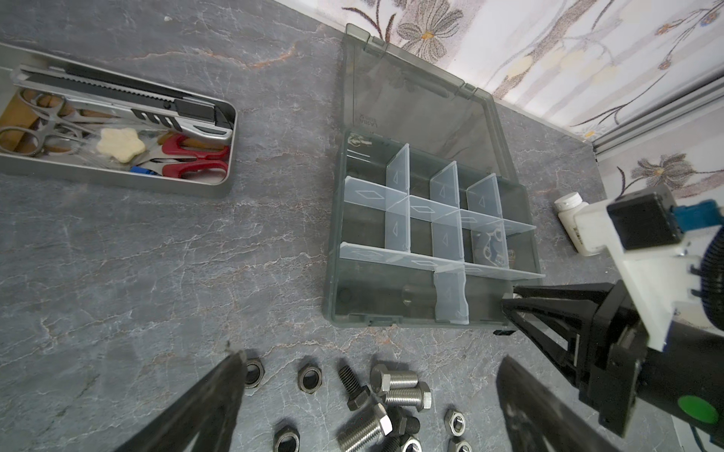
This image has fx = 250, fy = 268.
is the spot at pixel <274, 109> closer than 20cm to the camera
Nope.
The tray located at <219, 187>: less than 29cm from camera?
Yep.
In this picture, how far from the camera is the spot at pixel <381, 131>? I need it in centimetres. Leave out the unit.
35.9
